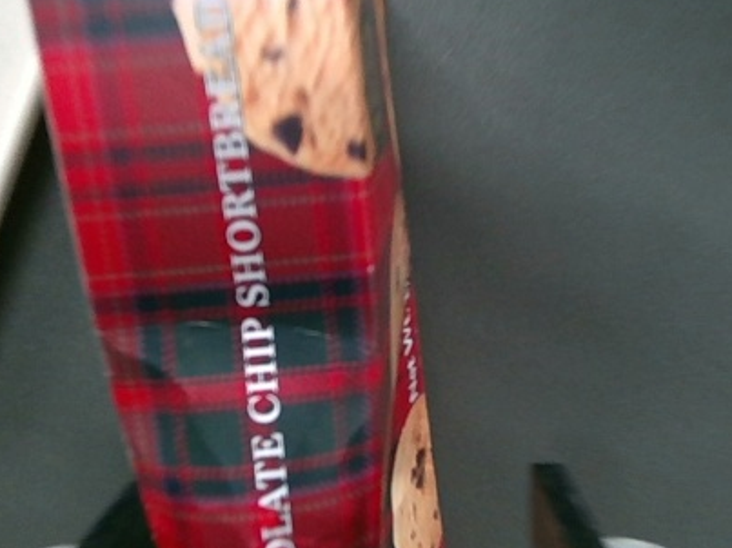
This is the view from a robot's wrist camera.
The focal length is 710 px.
closest to lens, point (x=77, y=416) or the tartan box near (x=258, y=222): The tartan box near (x=258, y=222).
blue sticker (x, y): No blue sticker in this image.
Distance (point (x=19, y=17), point (x=275, y=29)): 102 mm.
